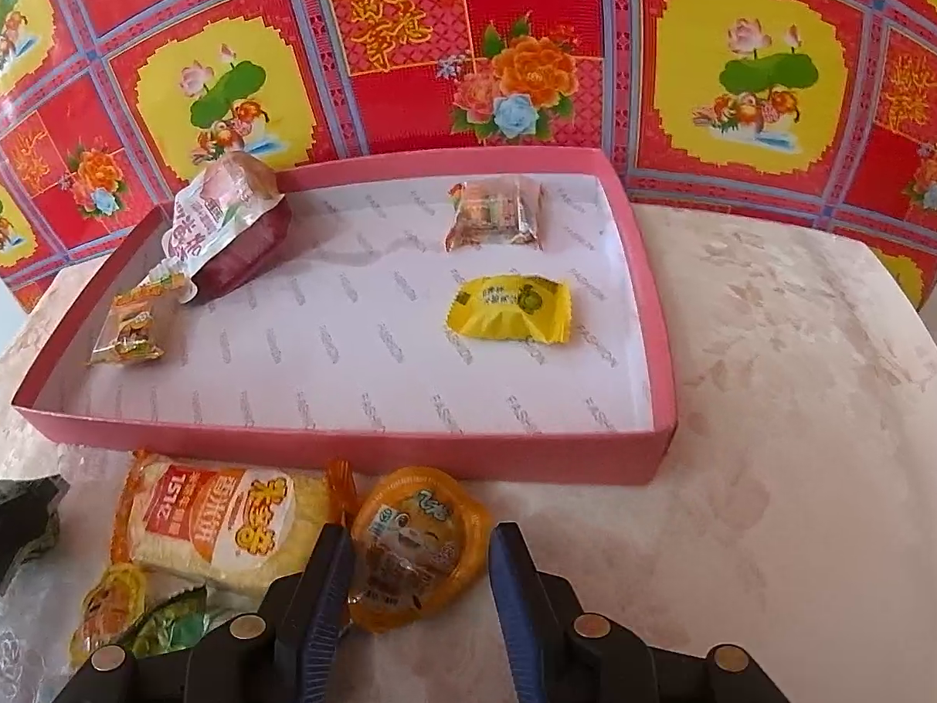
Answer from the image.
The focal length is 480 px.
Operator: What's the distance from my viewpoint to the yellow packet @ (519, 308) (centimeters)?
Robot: 16.4 centimeters
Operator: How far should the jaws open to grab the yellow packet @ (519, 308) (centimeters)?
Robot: 2.4 centimeters
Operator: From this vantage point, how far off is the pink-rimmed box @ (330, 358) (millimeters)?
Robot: 188 millimeters
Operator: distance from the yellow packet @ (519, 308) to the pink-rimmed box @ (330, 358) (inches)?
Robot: 3.0 inches
